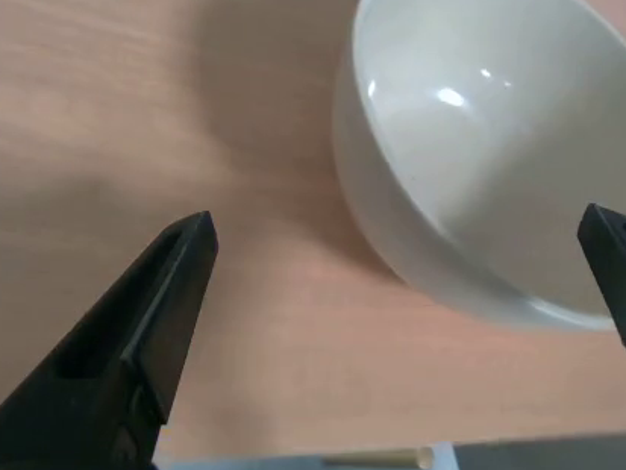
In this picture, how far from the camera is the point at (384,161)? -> Approx. 12.5 cm
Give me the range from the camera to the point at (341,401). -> Approx. 16.1 cm
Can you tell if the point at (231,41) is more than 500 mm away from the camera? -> No
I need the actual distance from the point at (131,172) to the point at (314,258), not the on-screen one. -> Approx. 6.8 cm
